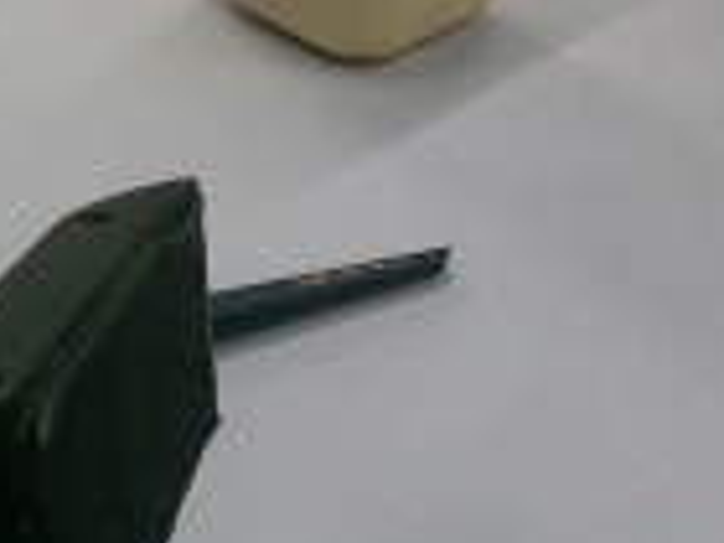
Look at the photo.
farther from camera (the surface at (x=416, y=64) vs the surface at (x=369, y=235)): the surface at (x=416, y=64)
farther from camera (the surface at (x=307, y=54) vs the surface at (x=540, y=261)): the surface at (x=307, y=54)
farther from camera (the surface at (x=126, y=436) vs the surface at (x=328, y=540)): the surface at (x=328, y=540)
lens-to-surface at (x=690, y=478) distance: 249 mm
